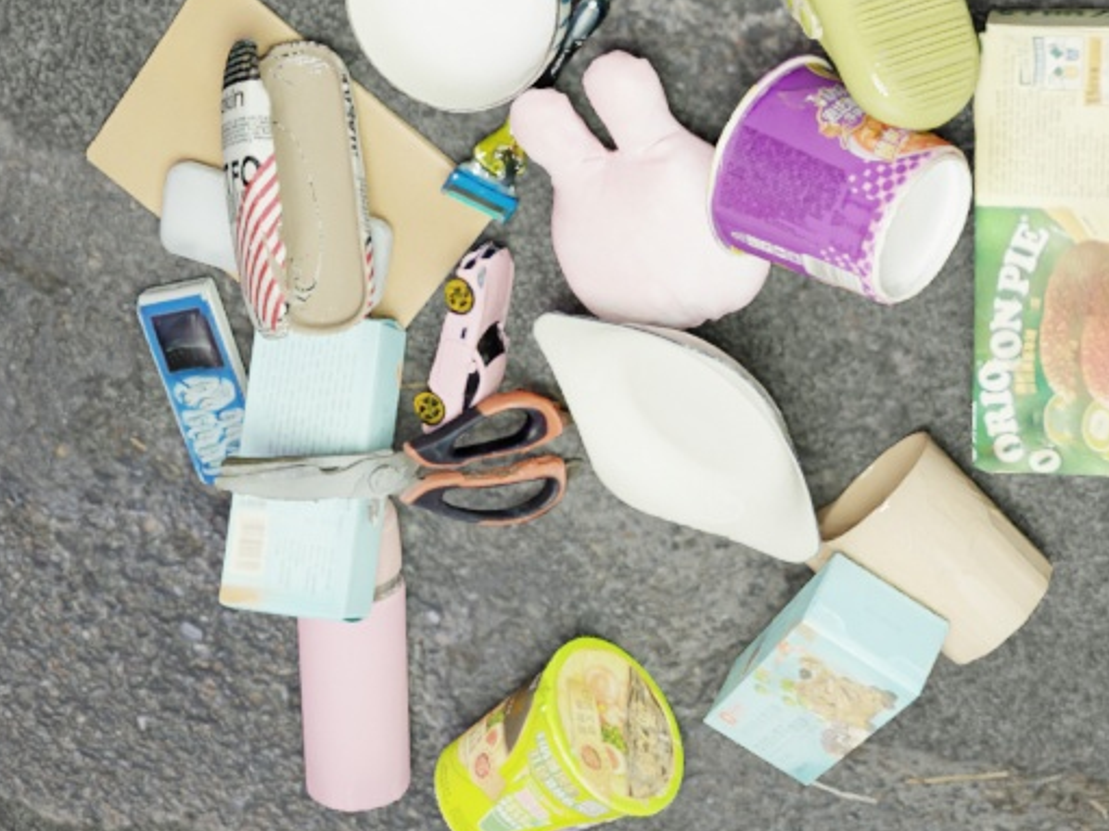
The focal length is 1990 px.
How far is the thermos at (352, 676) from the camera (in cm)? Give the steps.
Edges: (384, 506), (392, 803)
Real span across the line of sight ≈ 18.2 cm
Apparent span = √((392 - 384)² + (803 - 506)²) = 297 px
Depth = focal length × real span / apparent span = 1990 × 18.2 / 297 = 121.9 cm
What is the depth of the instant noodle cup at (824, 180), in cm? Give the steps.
Edges: (726, 123), (953, 248)
Real span across the line of sight ≈ 13.0 cm
Apparent span = √((953 - 726)² + (248 - 123)²) = 259 px
Depth = focal length × real span / apparent span = 1990 × 13.0 / 259 = 99.9 cm
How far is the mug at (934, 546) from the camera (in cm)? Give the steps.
Edges: (857, 476), (1011, 636)
Real span across the line of sight ≈ 12.4 cm
Apparent span = √((1011 - 857)² + (636 - 476)²) = 222 px
Depth = focal length × real span / apparent span = 1990 × 12.4 / 222 = 111.2 cm
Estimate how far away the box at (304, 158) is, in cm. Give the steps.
Edges: (279, 44), (314, 330)
Real span across the line of sight ≈ 15.8 cm
Apparent span = √((314 - 279)² + (330 - 44)²) = 288 px
Depth = focal length × real span / apparent span = 1990 × 15.8 / 288 = 109.2 cm
